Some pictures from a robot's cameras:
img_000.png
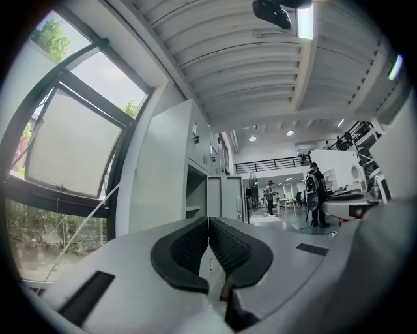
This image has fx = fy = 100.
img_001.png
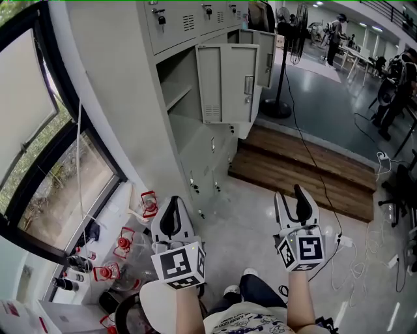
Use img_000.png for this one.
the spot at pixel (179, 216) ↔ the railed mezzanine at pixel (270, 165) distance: 697 centimetres
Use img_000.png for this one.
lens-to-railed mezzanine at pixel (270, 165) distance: 591 centimetres
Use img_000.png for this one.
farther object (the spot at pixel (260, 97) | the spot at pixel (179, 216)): the spot at pixel (260, 97)
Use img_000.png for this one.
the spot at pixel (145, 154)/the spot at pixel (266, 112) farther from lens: the spot at pixel (266, 112)
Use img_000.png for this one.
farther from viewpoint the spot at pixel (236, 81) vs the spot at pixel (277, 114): the spot at pixel (277, 114)
